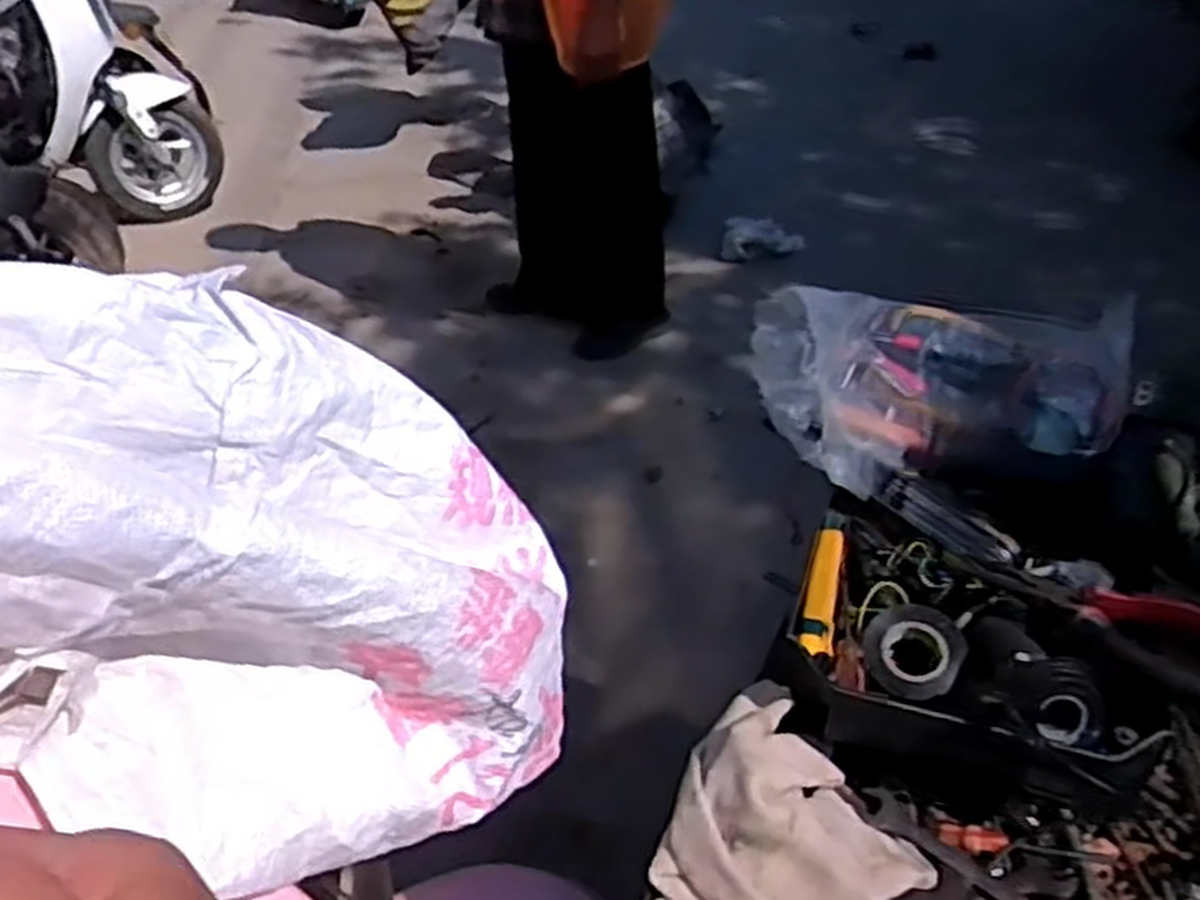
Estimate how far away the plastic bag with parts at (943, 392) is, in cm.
75.7
